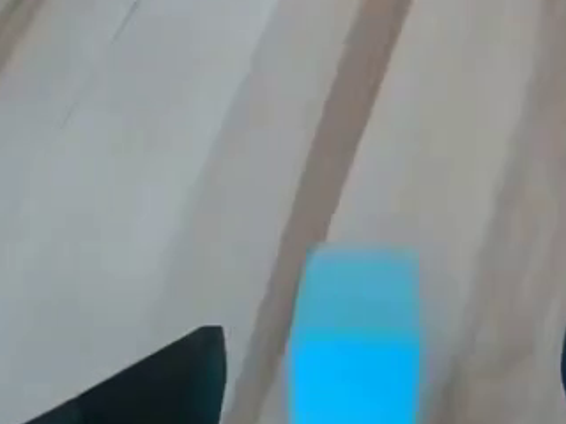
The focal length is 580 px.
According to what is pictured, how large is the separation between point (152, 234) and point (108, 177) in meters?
0.02

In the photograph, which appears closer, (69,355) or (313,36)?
(69,355)

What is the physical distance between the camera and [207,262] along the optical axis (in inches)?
6.62

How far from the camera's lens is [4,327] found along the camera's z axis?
0.17 m

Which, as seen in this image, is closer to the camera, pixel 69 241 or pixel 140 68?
pixel 69 241

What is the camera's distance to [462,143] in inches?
6.89

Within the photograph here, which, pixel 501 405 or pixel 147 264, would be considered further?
pixel 147 264

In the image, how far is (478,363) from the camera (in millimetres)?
148

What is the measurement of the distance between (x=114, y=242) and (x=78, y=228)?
0.01 meters

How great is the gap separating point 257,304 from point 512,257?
0.242 ft

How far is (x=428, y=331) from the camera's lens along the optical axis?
15.3 cm

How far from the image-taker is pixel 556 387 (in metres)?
0.14

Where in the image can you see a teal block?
(356, 355)

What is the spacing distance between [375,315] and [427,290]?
1.7cm

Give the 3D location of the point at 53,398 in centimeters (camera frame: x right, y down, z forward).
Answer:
(-6.1, 5.0, 15.7)

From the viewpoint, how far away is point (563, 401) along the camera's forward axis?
0.465 ft

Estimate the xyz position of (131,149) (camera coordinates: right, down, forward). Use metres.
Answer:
(-0.046, -0.019, 0.185)

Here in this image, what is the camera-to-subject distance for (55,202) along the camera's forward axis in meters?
0.18
